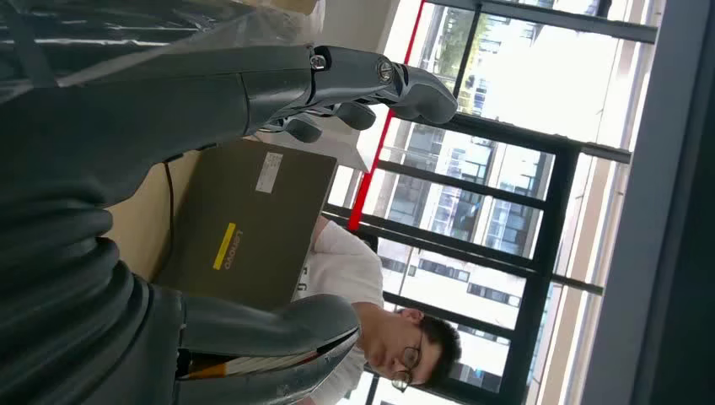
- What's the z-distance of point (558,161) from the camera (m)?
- Around 2.499 m.
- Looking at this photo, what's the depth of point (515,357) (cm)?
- I'd estimate 246.9 cm.
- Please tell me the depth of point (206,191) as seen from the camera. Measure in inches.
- Depth: 21.7 in.
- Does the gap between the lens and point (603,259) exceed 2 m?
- yep
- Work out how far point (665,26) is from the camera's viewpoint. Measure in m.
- Estimated at 2.408 m.
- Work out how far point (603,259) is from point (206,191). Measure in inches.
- My estimate is 113.5 in.
